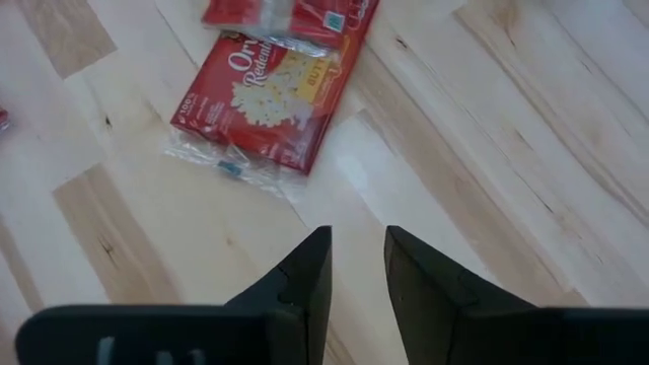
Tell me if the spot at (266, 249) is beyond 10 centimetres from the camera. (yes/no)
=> yes
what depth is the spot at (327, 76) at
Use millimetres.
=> About 240 millimetres from the camera.
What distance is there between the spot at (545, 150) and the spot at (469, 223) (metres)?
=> Just about 0.085 metres.
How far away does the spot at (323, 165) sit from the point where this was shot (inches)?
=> That's 9.4 inches.
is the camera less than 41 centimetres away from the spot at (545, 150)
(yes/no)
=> yes
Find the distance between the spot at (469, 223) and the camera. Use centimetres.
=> 23.2 centimetres, roughly.
